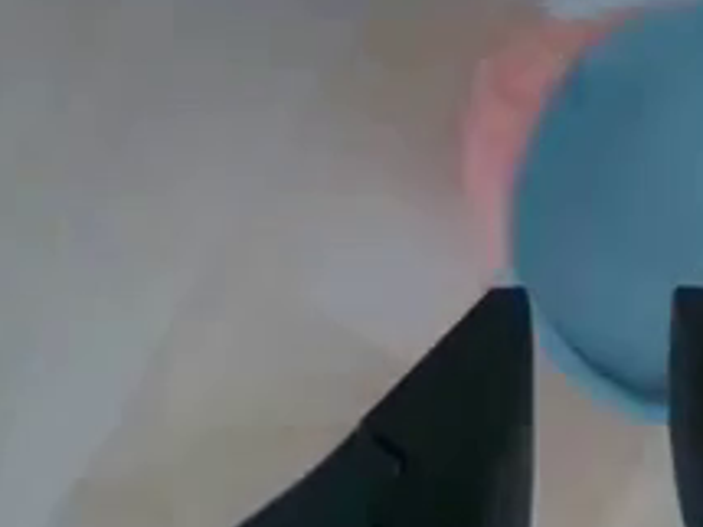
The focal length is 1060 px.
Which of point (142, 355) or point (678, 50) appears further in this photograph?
point (142, 355)

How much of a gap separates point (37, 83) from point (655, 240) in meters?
0.112

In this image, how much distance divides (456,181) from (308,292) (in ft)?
0.115

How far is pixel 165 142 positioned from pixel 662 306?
0.095 meters

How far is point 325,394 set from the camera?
21.3cm

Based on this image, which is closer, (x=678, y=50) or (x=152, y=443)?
(x=678, y=50)

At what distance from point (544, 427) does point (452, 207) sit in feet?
0.163

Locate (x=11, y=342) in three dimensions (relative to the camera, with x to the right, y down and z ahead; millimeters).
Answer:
(-62, 14, 207)

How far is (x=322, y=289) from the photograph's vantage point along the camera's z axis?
207 millimetres

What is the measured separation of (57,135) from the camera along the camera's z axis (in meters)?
0.197

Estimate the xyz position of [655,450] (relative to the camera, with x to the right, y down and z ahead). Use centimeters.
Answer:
(6.4, 3.9, 21.9)

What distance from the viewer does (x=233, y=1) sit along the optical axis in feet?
0.629

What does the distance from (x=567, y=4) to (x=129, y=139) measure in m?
0.084

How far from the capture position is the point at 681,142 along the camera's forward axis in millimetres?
146

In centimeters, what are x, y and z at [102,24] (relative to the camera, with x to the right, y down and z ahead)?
(-4.3, -4.3, 19.2)

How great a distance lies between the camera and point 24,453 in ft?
0.700

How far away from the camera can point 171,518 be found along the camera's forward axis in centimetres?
21.8

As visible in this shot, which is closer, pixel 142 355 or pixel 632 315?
pixel 632 315

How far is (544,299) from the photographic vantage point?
6.00 inches

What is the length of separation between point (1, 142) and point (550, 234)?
103 mm

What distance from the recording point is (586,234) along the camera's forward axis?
0.150 meters
